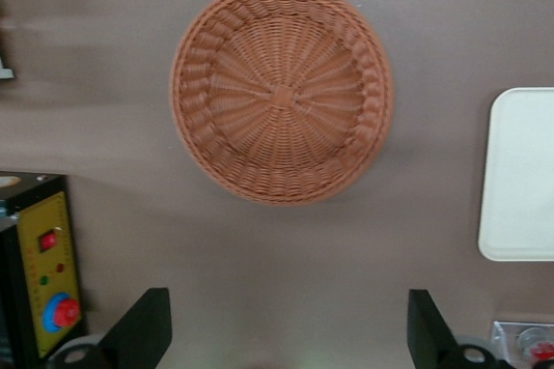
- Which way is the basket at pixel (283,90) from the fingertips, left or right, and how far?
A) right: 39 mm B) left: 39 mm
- B)
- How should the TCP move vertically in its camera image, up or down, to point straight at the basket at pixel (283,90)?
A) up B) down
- A)
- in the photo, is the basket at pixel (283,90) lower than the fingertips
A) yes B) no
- B)
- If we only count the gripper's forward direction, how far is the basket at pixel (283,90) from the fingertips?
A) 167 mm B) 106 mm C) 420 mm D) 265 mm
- C)
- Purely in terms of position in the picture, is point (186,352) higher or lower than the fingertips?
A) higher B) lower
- B)
